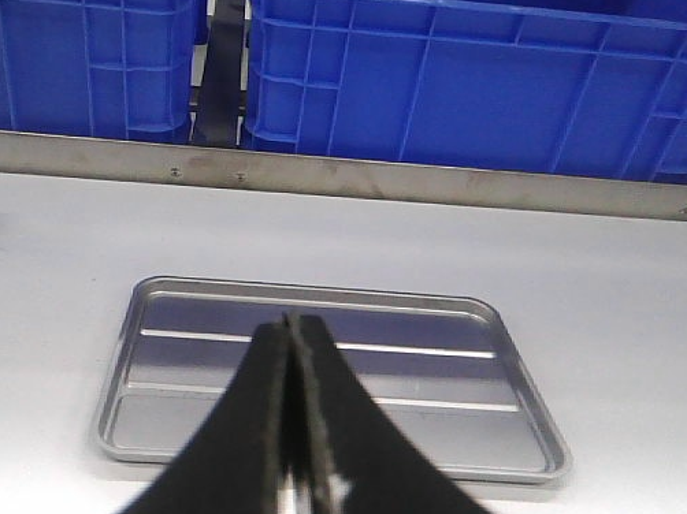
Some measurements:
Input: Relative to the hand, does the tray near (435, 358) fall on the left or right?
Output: Should be right.
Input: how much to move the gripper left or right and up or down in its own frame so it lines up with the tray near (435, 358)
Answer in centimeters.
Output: It's 9.0cm to the right and 16.9cm down in the gripper's frame.
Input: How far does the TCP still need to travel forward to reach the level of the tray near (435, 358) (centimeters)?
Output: Roughly 24.7cm ahead of the tips.
